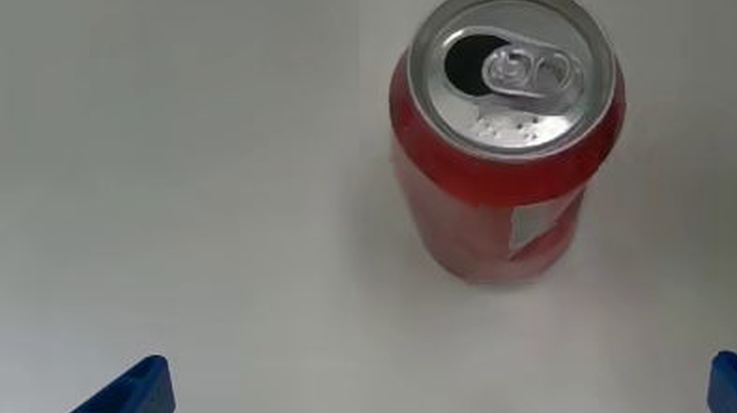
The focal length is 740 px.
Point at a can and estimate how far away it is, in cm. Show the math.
Position in the image: (500, 128)
Endpoints: (391, 82), (594, 173)
Size in pixels = sqrt((594 - 391)^2 + (173 - 82)^2) = 222 px
True size ≈ 6.1 cm
Depth = focal length * true size / size in pixels = 740 * 6.1 / 222 = 20.3 cm
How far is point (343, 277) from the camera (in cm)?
29.6
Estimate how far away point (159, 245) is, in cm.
30.4
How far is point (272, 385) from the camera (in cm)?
28.1
